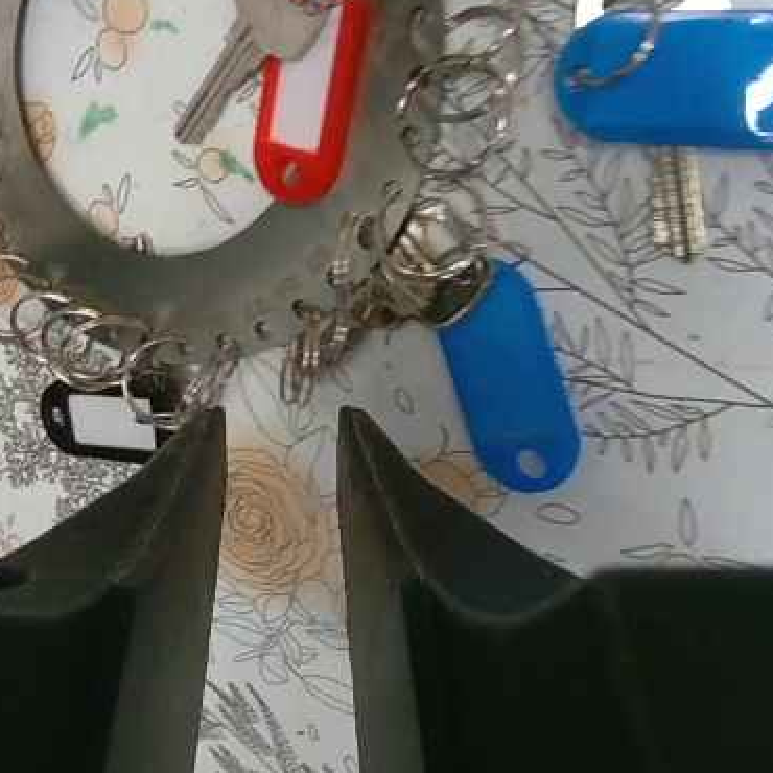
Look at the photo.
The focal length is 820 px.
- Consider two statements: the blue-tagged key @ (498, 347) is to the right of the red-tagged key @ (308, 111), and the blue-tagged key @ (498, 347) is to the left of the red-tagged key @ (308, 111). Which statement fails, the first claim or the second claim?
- The second claim
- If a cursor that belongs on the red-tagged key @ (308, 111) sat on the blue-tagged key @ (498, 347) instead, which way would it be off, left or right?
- Right
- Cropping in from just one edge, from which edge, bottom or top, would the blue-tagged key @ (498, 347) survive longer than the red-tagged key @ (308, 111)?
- Top
